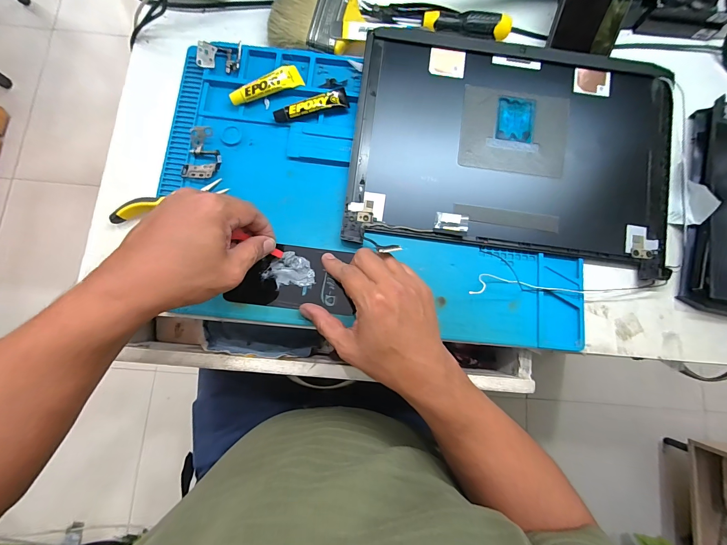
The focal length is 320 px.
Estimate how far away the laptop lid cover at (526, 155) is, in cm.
36.7
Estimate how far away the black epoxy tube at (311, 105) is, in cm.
36.6
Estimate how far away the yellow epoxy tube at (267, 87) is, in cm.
36.7
